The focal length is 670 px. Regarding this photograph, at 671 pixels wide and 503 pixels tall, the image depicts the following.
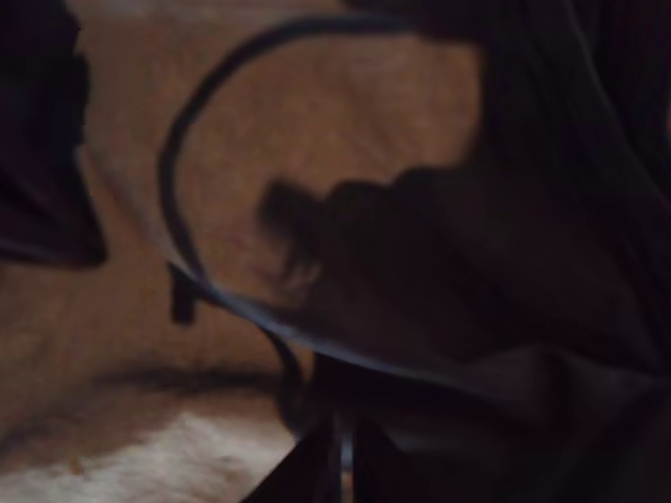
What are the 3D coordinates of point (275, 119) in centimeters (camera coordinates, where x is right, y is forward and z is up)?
(-1.6, 18.1, 3.5)

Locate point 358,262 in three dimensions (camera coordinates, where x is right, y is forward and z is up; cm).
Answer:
(0.6, 17.3, -0.3)

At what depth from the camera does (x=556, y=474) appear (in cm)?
15.4

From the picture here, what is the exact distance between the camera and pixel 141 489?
7.45 inches

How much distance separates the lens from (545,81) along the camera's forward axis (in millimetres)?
150

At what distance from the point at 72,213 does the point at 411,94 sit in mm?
101

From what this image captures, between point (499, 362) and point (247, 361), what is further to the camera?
point (247, 361)

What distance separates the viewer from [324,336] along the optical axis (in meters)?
0.17

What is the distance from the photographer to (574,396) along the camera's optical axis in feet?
0.50

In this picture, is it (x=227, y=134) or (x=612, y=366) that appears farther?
(x=227, y=134)

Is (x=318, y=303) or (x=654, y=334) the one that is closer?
(x=654, y=334)

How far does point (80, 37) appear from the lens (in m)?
0.20

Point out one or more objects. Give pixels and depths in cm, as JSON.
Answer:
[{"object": "underwear", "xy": [33, 380], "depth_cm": 20.7}]

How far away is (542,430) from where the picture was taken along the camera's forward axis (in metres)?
0.16

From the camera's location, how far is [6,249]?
0.591 ft

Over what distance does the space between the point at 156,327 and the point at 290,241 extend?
0.172ft

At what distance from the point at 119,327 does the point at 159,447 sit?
0.04 m
